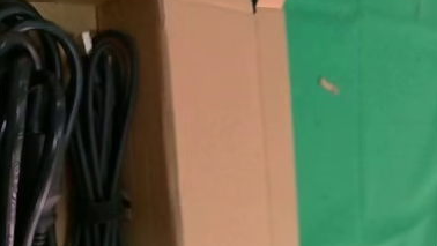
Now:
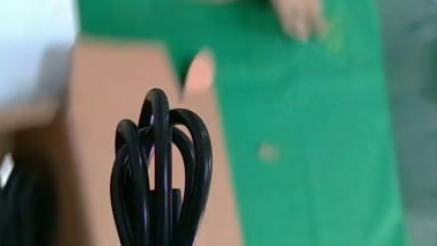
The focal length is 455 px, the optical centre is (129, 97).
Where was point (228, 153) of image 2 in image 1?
[291, 78]
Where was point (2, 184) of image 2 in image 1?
[86, 51]
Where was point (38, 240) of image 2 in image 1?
[116, 117]
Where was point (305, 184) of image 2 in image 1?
[360, 126]
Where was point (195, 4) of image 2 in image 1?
out of view
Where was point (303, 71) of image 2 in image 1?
[370, 10]
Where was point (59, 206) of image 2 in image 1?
[139, 85]
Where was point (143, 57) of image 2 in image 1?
out of view
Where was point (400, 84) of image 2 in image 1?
hidden
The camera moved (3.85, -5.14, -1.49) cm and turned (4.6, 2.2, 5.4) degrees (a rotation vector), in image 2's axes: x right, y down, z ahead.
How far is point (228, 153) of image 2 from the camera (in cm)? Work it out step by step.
In image 1: (291, 78)
Lens distortion: small
Corrected for the turn = (291, 78) rotated by (-4.6, -2.2, -5.4) degrees = (271, 100)
Parallax in y = 100 - 153 = -53 px
Pixels from centre = 100 - 97 = 3 px
Depth = (focal length * move down - pixels from centre * move ahead) / parallax = (455 * (-5.14) - 3 * (-1.49)) / (-53) = (-2338.7 - (-4.47)) / (-53) = -2334.23 / (-53) = 44.0 cm
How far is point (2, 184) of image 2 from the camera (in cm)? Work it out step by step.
In image 1: (86, 51)
Lens distortion: small
Corrected for the turn = (86, 51) rotated by (-4.6, -2.2, -5.4) degrees = (66, 93)
Parallax in y = 93 - 184 = -91 px
Pixels from centre = 93 - 97 = -4 px
Depth = (focal length * move down - pixels from centre * move ahead) / parallax = (455 * (-5.14) - (-4) * (-1.49)) / (-91) = (-2338.7 - 5.96) / (-91) = -2344.66 / (-91) = 25.8 cm
